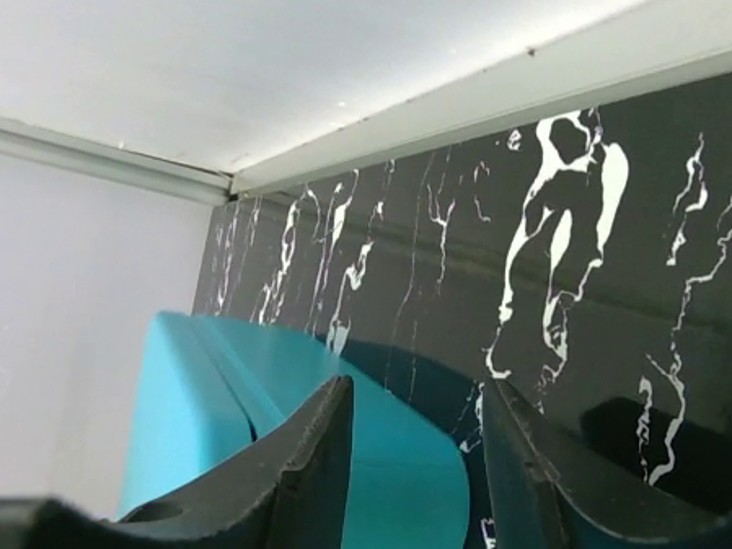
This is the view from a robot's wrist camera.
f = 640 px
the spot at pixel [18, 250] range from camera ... 62 centimetres
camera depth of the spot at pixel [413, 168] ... 25 centimetres
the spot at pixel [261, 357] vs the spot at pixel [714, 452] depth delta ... 15 centimetres
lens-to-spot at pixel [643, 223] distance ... 14 centimetres
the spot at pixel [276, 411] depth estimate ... 19 centimetres
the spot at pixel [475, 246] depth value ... 20 centimetres
